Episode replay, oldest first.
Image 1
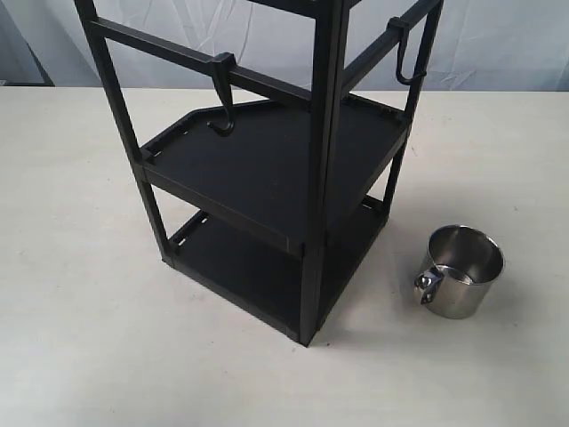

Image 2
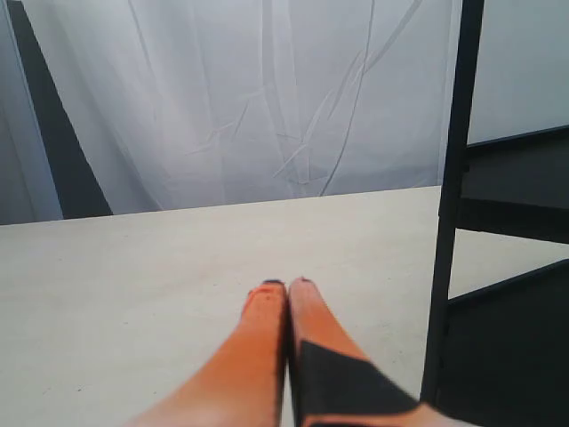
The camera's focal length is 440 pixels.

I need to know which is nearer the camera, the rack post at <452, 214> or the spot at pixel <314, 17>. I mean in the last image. The closer one is the rack post at <452, 214>.
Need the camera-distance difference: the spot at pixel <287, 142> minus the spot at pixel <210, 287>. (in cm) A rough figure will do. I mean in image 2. Around 25 centimeters deeper.
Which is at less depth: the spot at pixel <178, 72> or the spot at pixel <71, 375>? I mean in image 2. The spot at pixel <71, 375>, it seems.
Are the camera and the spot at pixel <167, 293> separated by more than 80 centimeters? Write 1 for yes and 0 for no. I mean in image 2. 0
